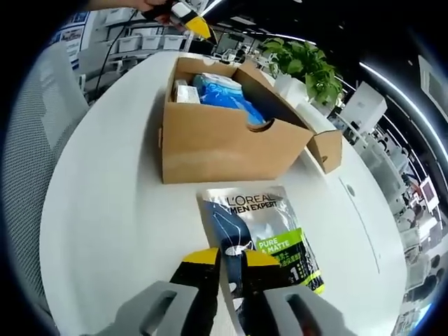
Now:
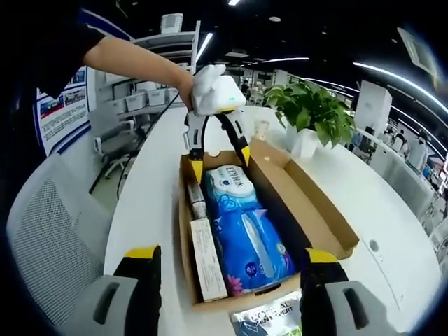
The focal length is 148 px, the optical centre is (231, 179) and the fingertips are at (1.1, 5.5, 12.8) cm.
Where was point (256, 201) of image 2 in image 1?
[242, 96]
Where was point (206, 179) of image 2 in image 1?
[195, 78]
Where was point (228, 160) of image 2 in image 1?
[219, 72]
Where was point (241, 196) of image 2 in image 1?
[230, 87]
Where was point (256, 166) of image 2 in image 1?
[245, 75]
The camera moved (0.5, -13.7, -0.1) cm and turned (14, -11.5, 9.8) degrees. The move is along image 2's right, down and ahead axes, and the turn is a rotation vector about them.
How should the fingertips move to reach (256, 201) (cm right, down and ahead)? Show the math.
Same point in image 1: (242, 96)
Lens distortion: too large to triangulate
Depth ≈ 26.7 cm
Right of the camera ≈ 4.7 cm
Down from the camera ≈ 4.0 cm
From the fingertips = (right, down, depth) - fingertips = (4.7, 4.0, 26.7) - (1.1, 5.5, 12.8) = (3.6, -1.5, 13.9) cm
Between the fingers? no
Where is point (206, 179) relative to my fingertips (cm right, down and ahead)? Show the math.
Same point in image 1: (195, 78)
Lens distortion: too large to triangulate
Depth ≈ 32.1 cm
Right of the camera = (x - centre x) * depth / focal length = (206 - 231) * 32.1 / 148 = -5.4 cm
Down from the camera = (y - centre y) * depth / focal length = (179 - 179) * 32.1 / 148 = 0.0 cm
From the fingertips = (right, down, depth) - fingertips = (-5.4, 0.0, 32.1) - (1.1, 5.5, 12.8) = (-6.5, -5.5, 19.3) cm
Between the fingers? no
